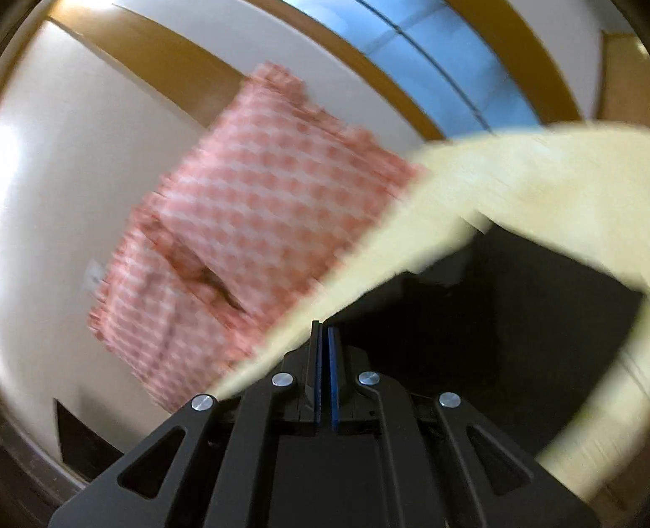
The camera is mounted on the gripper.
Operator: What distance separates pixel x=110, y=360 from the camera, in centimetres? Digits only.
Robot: 67.7
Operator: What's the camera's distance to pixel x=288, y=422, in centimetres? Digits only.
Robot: 6.6
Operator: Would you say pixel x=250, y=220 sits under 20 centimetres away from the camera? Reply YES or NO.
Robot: NO.
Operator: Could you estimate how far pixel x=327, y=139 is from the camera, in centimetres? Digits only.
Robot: 43.2
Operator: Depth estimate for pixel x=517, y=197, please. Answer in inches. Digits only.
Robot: 7.7
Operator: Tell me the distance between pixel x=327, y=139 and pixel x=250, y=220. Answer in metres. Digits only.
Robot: 0.203
